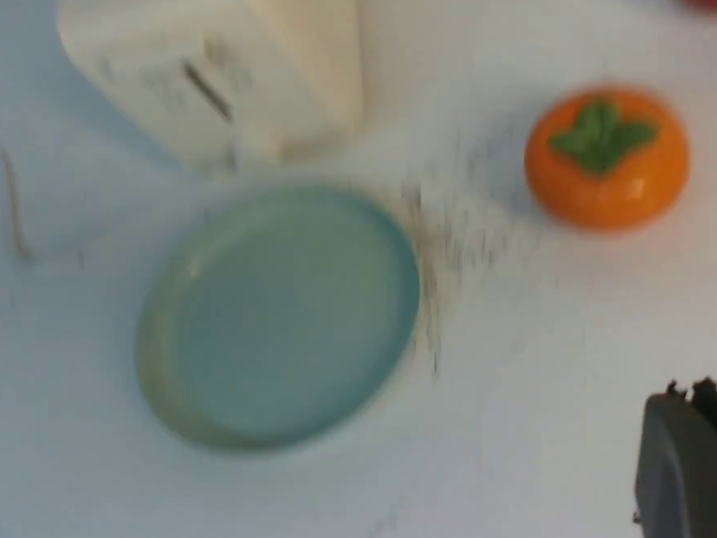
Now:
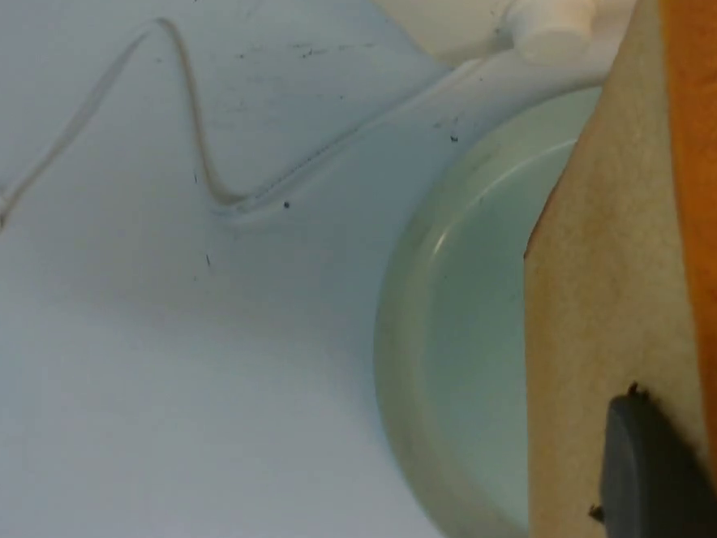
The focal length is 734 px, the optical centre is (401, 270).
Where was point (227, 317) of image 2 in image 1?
[36, 381]
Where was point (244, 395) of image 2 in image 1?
[44, 435]
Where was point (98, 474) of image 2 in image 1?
out of view
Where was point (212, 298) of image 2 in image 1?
[25, 368]
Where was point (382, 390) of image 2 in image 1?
[150, 411]
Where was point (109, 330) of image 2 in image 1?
out of view
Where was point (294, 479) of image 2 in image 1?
[77, 487]
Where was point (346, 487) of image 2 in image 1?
[118, 483]
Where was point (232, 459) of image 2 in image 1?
[28, 483]
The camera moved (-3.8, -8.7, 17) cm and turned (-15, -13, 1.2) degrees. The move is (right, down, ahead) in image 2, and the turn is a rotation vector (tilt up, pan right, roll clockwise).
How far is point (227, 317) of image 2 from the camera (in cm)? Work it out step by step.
Same point in image 1: (36, 381)
Lens distortion: small
With the camera's turn undone = (36, 381) rotated by (15, 13, -1.2) degrees = (228, 191)
Parallax in y = 191 − 317 = -126 px
Pixels from centre = 191 − 270 = -79 px
Depth = (focal length × move down − pixels from centre × move ahead) / parallax = (734 × (-8.7) − (-79) × 17) / (-126) = (-6385.8 − (-1343)) / (-126) = -5042.8 / (-126) = 40.0 cm
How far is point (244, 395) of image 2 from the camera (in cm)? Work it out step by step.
Same point in image 1: (44, 435)
Lens distortion: small
With the camera's turn undone = (44, 435) rotated by (15, 13, -1.2) degrees = (240, 239)
Parallax in y = 239 − 395 = -156 px
Pixels from centre = 239 − 270 = -31 px
Depth = (focal length × move down − pixels from centre × move ahead) / parallax = (734 × (-8.7) − (-31) × 17) / (-156) = (-6385.8 − (-527)) / (-156) = -5858.8 / (-156) = 37.6 cm
